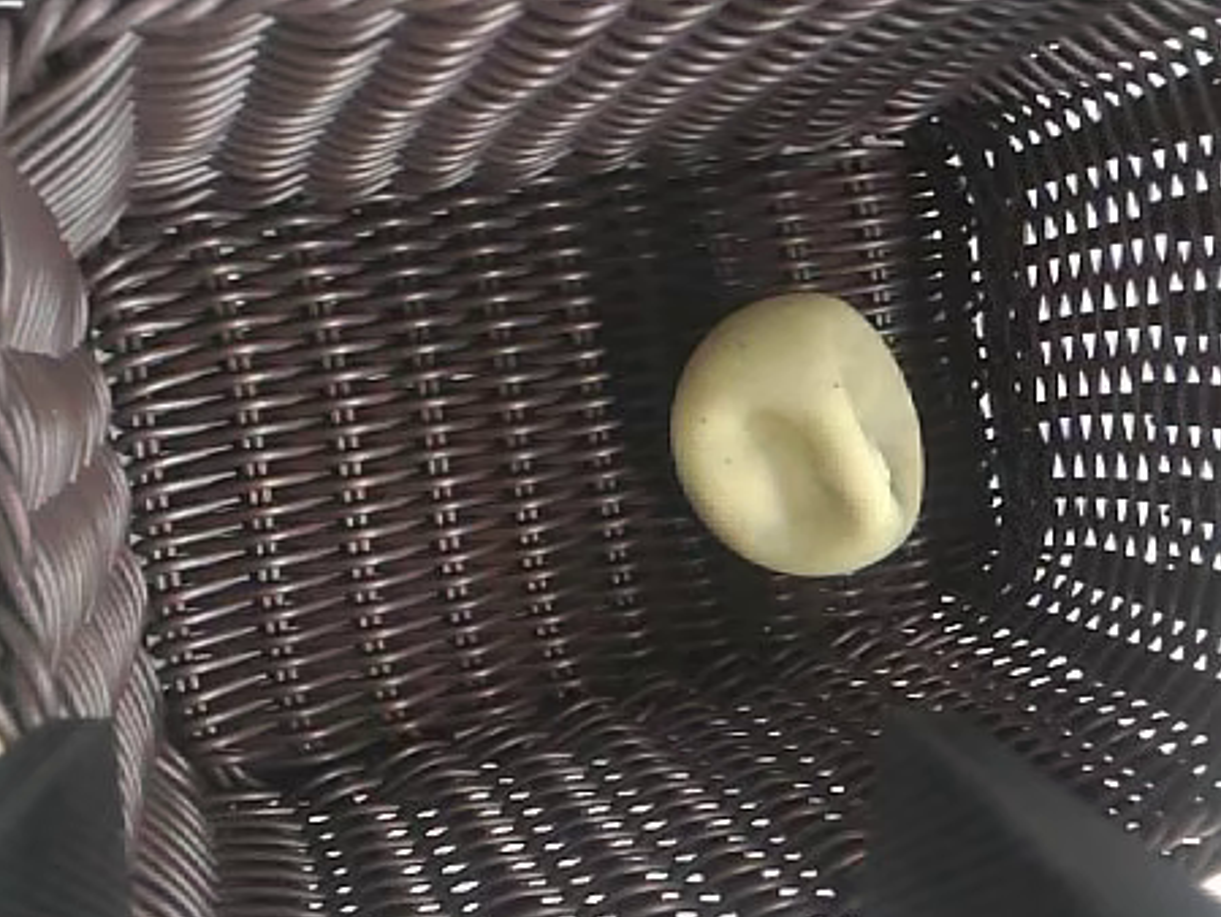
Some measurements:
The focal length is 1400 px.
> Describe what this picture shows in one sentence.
A pale yellow, rounded object with a dented surface sits inside a dark brown woven basket, with two dark gripper fingers at the bottom edge of the view.
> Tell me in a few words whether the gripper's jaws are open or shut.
Open, with nothing between them
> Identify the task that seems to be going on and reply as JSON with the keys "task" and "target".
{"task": "picking up from or placing into a basket", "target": "pale yellow rounded object"}
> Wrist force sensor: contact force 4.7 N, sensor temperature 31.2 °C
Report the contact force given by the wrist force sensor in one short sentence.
The contact force is 4.7 N.
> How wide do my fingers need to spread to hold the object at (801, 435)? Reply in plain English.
That'd be about 0.056m.
